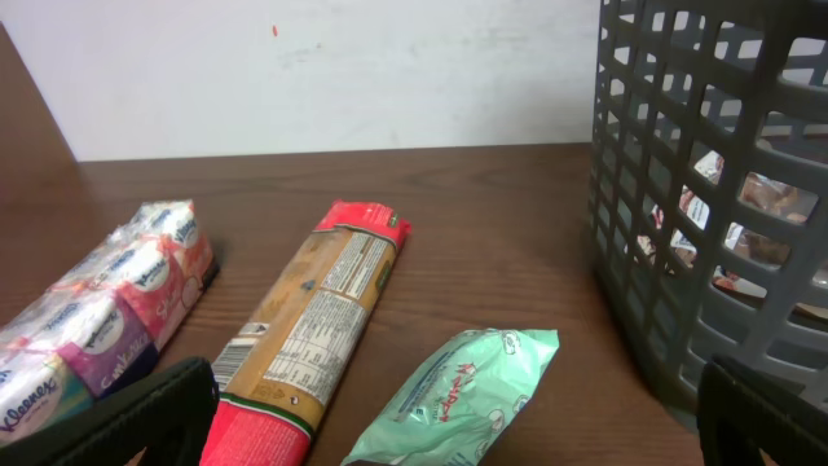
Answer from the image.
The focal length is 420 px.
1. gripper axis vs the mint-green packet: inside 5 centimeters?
No
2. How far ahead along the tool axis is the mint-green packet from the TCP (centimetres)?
That'd be 9.2 centimeters.
